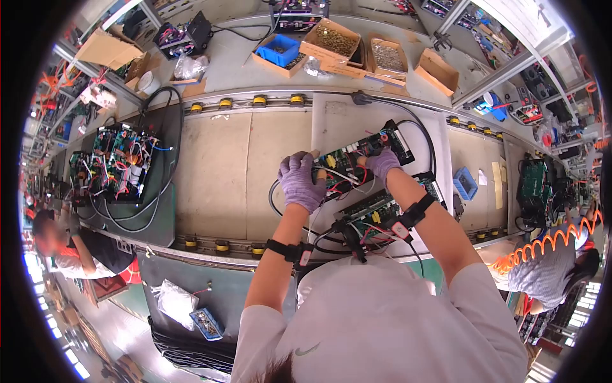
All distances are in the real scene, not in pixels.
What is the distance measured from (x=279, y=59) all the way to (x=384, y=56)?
1.399ft

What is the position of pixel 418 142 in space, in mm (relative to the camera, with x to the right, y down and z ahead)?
(403, -193, 692)

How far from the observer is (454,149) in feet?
2.75

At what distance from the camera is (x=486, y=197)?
81.4cm

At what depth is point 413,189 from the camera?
0.36m

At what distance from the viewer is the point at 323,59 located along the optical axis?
0.58 m

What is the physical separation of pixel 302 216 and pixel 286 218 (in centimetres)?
3.4

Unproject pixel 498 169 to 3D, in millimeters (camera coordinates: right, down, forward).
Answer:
(1151, -136, 840)

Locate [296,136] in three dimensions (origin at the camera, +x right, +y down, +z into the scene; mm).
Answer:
(-82, -220, 760)

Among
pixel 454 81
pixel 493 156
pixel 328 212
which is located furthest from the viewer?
pixel 493 156

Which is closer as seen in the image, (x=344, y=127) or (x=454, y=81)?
(x=344, y=127)

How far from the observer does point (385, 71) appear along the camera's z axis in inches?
24.45

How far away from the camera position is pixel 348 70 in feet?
2.06

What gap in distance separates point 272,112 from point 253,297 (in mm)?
660

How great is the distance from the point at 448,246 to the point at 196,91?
0.99 m

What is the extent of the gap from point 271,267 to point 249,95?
25.41 inches

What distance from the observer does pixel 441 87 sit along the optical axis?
2.309 ft

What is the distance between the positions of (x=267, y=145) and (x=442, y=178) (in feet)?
2.37

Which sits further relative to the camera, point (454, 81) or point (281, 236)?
point (454, 81)

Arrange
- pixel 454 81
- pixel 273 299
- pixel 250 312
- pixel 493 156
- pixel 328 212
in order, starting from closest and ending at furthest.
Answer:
pixel 250 312 → pixel 273 299 → pixel 328 212 → pixel 454 81 → pixel 493 156

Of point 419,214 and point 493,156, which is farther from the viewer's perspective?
point 493,156

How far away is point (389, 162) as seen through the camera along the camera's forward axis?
40.4 centimetres

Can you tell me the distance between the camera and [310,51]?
55.9 cm
